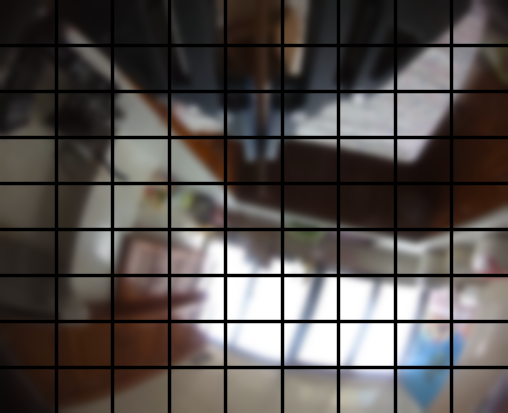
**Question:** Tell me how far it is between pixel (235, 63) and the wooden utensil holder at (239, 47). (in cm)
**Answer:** 2.7 centimeters

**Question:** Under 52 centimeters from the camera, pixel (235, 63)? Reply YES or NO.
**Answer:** YES.

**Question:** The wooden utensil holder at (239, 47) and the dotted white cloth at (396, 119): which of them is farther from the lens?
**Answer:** The dotted white cloth is further away.

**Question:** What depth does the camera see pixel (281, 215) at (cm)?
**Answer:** That's 143.4 centimeters.

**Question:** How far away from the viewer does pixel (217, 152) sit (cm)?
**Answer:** Roughly 107.9 centimeters from the viewpoint.

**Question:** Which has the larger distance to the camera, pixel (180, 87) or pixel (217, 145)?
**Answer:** Pixel (217, 145) is further away.

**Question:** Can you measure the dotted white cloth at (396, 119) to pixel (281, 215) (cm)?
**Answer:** 112.8 centimeters or so.

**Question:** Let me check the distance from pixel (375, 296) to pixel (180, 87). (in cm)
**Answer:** Around 228.3 centimeters.

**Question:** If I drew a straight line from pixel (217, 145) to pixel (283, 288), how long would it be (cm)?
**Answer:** Somewhere around 158.7 centimeters.

